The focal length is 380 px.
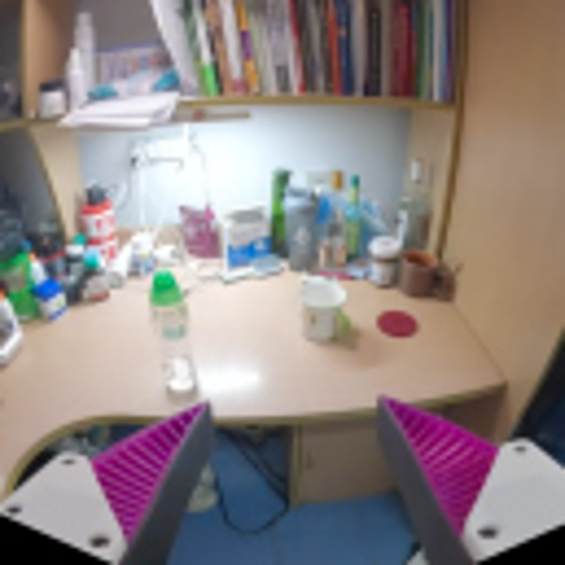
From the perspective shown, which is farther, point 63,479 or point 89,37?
point 89,37

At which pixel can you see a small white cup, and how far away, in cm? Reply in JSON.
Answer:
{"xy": [326, 308], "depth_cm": 73.6}

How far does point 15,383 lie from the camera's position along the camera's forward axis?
62.4 cm

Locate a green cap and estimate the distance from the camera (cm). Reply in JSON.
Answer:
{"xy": [164, 286], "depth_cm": 56.2}

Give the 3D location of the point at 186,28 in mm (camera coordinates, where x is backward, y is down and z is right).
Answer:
(-679, -545, -215)

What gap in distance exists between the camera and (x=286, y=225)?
974 millimetres

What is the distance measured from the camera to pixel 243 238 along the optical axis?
1.013 metres

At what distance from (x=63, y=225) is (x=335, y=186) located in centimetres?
73.1

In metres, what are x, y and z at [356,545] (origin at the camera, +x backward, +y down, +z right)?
(-1.036, 0.885, 0.238)

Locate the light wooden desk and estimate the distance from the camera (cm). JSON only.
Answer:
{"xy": [243, 365], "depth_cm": 72.4}

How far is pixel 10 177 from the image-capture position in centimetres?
106.7

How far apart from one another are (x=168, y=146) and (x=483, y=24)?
0.935 m

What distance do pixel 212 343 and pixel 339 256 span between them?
423mm

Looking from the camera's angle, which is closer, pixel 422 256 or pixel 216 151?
pixel 422 256

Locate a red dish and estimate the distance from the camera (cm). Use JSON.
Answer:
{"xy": [400, 326], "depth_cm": 82.3}

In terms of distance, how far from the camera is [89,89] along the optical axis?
738mm

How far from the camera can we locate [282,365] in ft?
2.387

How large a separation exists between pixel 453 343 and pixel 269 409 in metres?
0.424

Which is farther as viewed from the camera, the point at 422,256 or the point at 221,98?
the point at 422,256

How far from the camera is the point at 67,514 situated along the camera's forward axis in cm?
7.1

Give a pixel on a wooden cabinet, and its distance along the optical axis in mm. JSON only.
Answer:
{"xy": [540, 120], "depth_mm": 491}

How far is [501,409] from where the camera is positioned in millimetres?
673
